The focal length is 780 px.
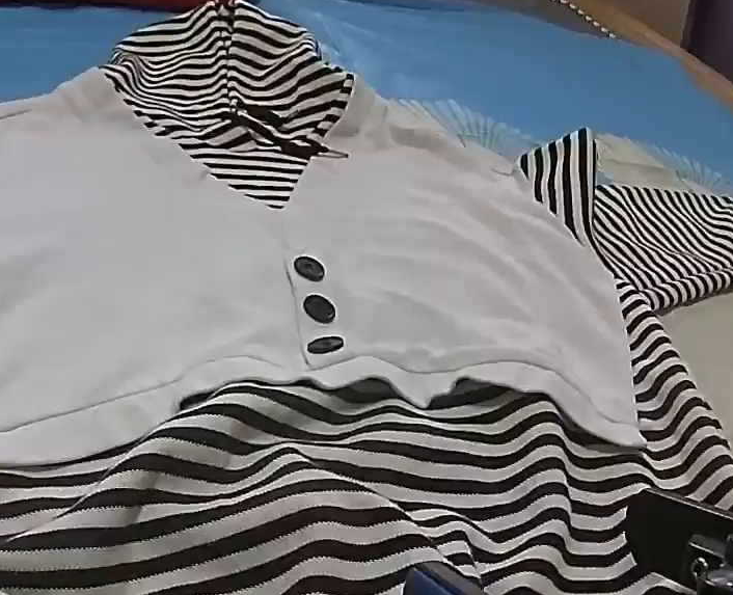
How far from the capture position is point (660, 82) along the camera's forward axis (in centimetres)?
114.8

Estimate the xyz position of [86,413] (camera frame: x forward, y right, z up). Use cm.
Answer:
(33.4, -12.8, -5.3)

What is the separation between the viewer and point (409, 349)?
0.434 meters

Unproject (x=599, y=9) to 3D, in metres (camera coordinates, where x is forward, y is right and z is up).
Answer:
(1.473, 0.508, 0.591)

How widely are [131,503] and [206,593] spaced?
47mm

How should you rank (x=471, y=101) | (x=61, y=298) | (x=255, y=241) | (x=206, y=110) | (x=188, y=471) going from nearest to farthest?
(x=188, y=471) < (x=61, y=298) < (x=255, y=241) < (x=206, y=110) < (x=471, y=101)

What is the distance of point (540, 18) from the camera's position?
4.400 ft

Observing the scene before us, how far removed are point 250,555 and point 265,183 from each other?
34.2cm

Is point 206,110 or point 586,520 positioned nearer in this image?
point 586,520

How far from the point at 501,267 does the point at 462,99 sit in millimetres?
359

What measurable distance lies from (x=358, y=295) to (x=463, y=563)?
0.202 m

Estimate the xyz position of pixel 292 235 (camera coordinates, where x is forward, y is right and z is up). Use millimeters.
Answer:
(512, -49, 42)

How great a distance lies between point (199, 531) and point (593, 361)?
0.962ft

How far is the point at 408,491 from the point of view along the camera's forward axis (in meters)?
0.351

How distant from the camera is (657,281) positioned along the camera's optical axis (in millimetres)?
585

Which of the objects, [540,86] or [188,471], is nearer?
[188,471]

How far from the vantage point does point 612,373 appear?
47.2 centimetres

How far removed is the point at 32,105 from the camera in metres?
0.596

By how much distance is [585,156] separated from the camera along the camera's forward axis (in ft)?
2.131

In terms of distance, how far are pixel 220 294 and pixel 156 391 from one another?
0.309 ft

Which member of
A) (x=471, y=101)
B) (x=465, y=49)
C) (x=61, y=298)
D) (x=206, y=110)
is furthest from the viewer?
(x=465, y=49)

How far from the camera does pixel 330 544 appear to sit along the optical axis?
0.294 m

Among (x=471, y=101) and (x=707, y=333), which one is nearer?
(x=707, y=333)
